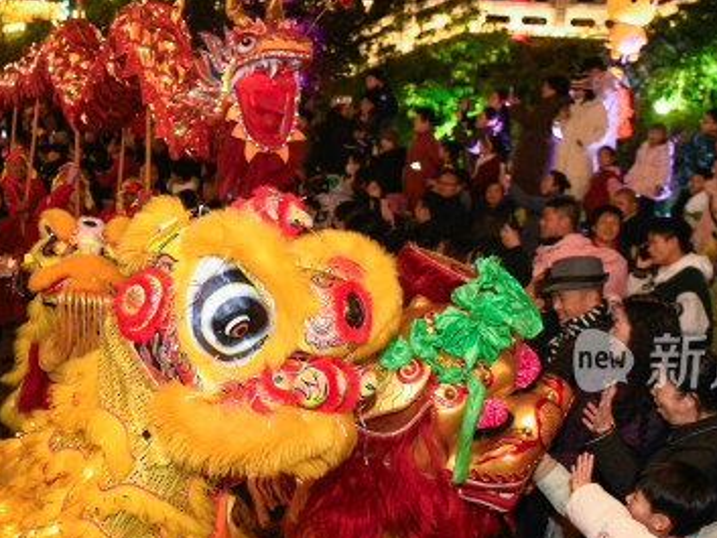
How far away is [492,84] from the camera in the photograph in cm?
1525

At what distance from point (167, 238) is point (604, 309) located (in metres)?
2.10

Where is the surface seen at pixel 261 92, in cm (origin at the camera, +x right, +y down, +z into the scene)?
(-34, -59, 349)

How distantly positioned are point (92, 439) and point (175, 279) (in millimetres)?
478

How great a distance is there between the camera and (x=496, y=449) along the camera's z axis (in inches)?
117

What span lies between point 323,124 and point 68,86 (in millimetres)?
5532

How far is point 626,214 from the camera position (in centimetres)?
751

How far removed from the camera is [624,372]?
3.81m

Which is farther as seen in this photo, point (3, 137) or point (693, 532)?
point (3, 137)

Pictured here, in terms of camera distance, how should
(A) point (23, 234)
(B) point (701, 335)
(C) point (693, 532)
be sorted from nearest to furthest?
(C) point (693, 532)
(B) point (701, 335)
(A) point (23, 234)

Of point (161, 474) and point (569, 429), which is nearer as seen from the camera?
point (161, 474)

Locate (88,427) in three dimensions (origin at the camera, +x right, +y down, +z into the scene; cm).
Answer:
(-71, 41, 258)

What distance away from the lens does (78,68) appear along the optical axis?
6062 millimetres

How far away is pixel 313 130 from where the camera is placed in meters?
11.3

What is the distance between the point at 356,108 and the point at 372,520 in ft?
32.5

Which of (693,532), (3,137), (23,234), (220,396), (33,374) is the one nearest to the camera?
(220,396)

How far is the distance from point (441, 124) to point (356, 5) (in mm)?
2618

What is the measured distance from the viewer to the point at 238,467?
2354mm

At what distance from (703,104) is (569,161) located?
573 centimetres

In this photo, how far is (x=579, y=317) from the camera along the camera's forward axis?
13.7ft

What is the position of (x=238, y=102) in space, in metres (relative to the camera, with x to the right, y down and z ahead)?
(-0.42, -0.57, 3.52)

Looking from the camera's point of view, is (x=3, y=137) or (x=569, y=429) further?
(x=3, y=137)

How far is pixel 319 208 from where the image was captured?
8.01m
